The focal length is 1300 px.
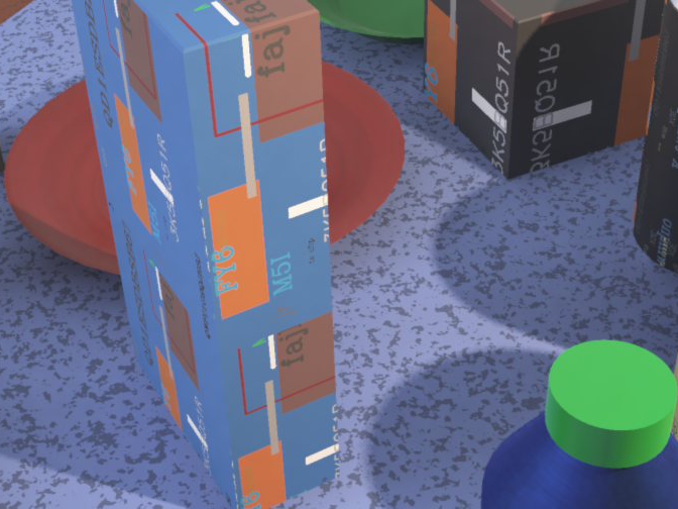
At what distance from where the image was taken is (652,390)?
30.9cm

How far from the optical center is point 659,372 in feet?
1.028

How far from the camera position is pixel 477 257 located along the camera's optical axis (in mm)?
556

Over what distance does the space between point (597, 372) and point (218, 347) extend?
0.129 meters

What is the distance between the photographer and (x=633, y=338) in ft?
1.690

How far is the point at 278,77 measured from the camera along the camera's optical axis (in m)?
0.350

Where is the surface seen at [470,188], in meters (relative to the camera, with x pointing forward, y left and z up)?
(0.594, -0.060, 0.030)

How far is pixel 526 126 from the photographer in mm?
582

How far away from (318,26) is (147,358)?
18.9 cm

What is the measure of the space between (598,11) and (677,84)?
0.082 meters

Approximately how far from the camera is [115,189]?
1.464 ft

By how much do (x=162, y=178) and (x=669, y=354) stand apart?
0.226 meters

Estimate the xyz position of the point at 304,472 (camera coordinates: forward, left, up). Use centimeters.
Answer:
(45.2, 1.2, -7.6)

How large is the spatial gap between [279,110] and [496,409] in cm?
18.0

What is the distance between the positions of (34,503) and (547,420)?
21.8cm

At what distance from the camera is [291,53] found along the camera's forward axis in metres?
0.348

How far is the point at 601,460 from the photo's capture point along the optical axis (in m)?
0.306

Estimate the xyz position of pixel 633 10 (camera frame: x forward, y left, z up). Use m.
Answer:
(0.569, -0.128, 0.106)
